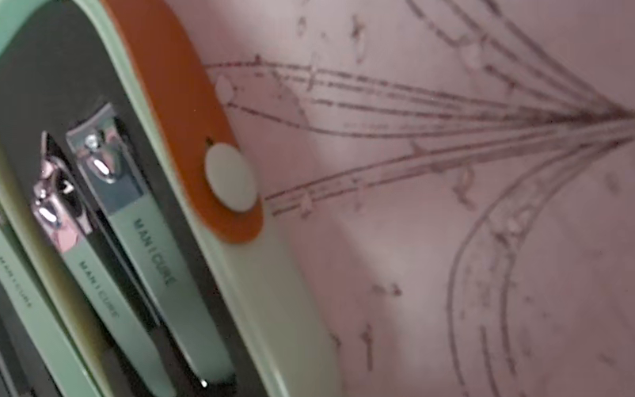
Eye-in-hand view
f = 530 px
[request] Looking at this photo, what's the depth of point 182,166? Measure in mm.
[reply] 84 mm
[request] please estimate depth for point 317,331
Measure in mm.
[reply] 96 mm
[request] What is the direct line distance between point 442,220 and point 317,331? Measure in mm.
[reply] 27 mm
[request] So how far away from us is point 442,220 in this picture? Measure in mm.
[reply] 89 mm
